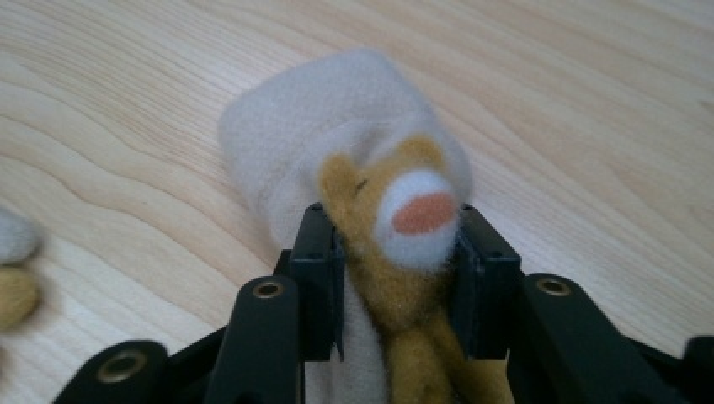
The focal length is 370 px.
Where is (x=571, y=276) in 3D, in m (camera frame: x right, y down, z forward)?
(0.081, 0.028, 0.137)

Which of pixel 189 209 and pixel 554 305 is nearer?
pixel 554 305

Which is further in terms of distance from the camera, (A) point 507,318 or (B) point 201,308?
(B) point 201,308

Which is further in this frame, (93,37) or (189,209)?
(93,37)

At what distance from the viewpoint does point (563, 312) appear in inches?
2.37

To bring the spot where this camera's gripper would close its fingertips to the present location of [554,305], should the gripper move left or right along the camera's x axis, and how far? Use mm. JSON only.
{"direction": "right", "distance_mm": 25}

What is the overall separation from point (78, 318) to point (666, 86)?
265 millimetres

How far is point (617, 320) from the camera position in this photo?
0.432 feet

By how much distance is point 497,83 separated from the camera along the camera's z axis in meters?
0.171

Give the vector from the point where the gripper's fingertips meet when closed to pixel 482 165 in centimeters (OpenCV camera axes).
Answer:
(4.4, -2.2, 4.2)

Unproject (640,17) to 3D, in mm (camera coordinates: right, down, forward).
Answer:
(147, -95, 188)

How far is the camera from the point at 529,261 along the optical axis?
0.456 ft

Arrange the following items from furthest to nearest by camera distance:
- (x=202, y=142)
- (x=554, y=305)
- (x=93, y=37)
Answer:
(x=93, y=37)
(x=202, y=142)
(x=554, y=305)

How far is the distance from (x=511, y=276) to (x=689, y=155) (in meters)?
0.151

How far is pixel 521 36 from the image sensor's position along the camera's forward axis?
7.17 inches

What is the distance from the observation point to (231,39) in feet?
0.579

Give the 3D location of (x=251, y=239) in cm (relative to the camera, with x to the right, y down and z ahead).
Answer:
(-4.0, 1.5, 13.9)

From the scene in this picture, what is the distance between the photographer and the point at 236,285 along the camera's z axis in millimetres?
132

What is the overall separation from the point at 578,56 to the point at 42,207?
245 millimetres

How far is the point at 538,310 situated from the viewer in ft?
0.199

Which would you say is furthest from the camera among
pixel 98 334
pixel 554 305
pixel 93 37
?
pixel 93 37

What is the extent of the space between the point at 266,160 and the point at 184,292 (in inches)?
2.56

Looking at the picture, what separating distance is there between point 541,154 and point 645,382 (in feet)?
0.420

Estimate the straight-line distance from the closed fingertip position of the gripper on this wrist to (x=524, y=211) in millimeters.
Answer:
68

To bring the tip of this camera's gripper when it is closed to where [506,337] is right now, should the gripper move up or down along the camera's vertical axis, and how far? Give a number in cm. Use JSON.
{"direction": "down", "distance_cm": 2.0}

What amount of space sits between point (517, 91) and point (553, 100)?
0.016m

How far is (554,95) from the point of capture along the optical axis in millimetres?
169
